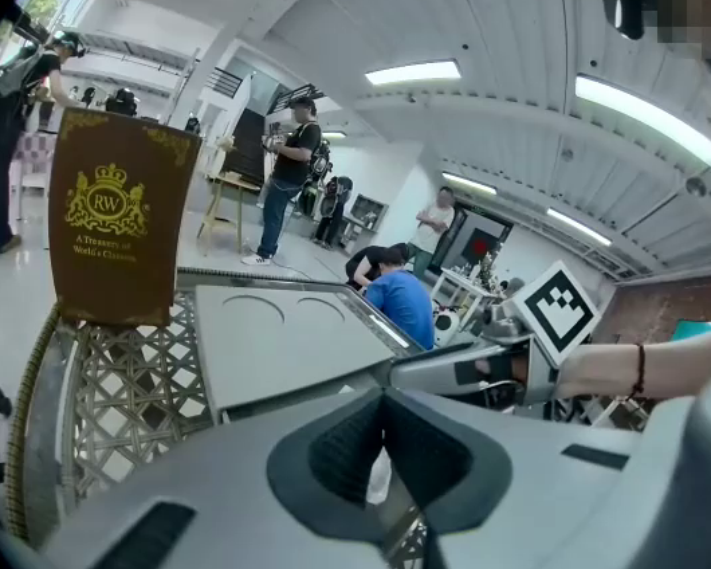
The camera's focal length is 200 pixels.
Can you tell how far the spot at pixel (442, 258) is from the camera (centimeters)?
Approximately 538.0 cm
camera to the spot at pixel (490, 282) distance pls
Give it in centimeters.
Approximately 302.7 cm
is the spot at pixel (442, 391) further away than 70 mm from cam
Yes
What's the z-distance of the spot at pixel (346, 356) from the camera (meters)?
Approximately 0.254 m
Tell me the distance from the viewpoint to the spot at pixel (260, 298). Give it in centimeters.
Approximately 28.3 cm
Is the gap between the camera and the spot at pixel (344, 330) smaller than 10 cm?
No
